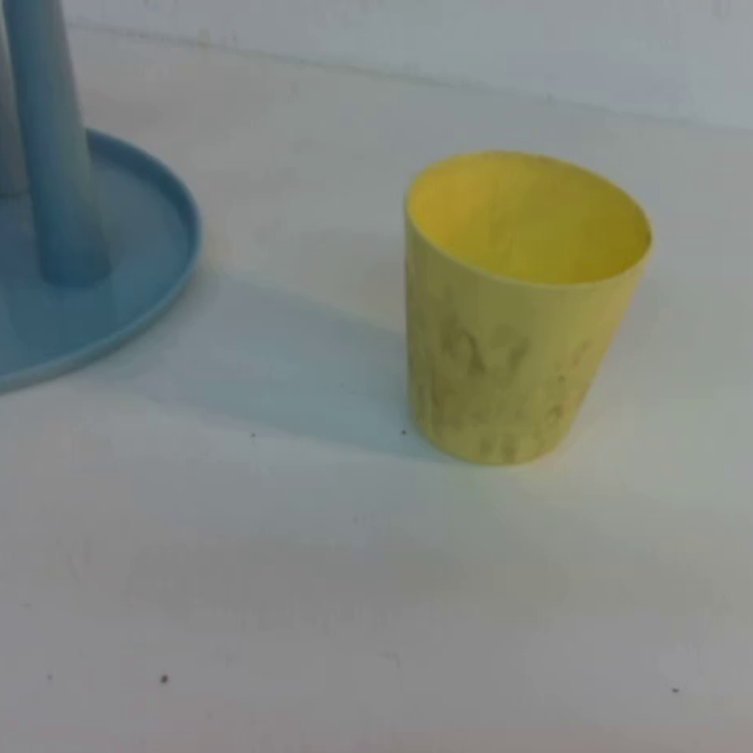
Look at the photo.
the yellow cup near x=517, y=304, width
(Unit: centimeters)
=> 6.8 cm.
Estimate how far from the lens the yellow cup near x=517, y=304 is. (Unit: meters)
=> 0.272 m.
